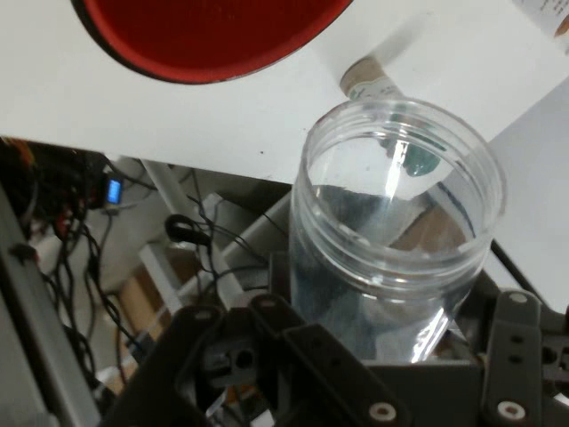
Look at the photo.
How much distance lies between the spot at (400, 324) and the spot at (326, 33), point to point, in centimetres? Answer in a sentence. I get 28.1 cm.
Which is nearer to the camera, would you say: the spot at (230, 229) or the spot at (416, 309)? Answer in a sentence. That would be the spot at (416, 309).
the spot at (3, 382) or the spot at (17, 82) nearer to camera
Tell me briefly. Looks like the spot at (17, 82).
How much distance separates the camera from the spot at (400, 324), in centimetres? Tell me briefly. Looks like 16.4 cm.
